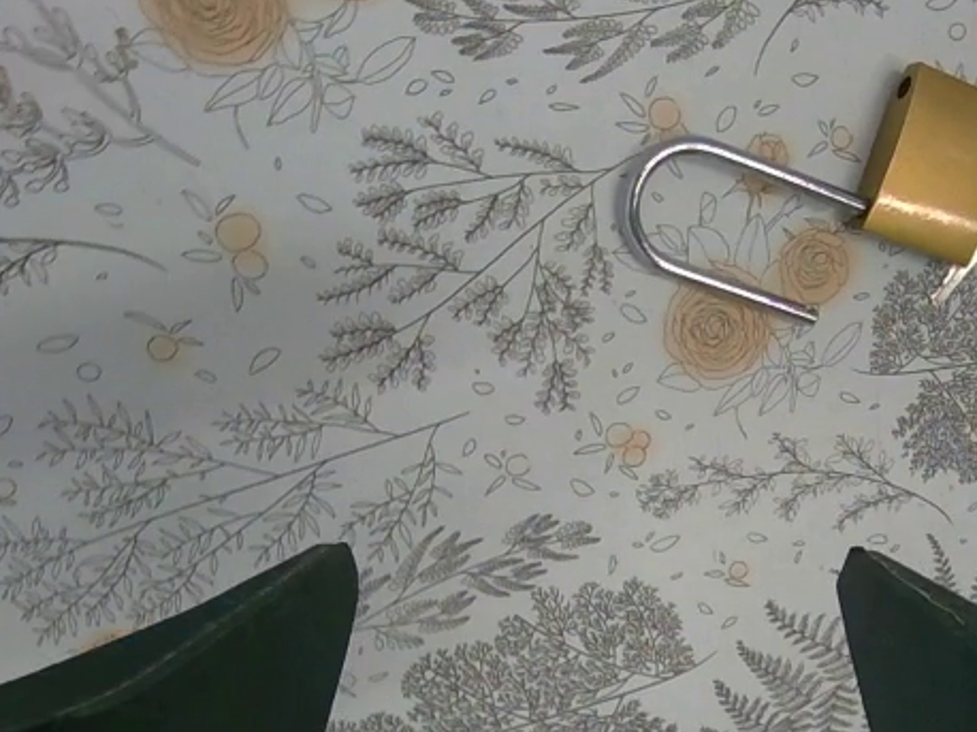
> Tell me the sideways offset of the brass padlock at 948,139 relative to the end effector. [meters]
right: 0.115
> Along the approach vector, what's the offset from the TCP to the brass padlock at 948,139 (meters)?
0.181
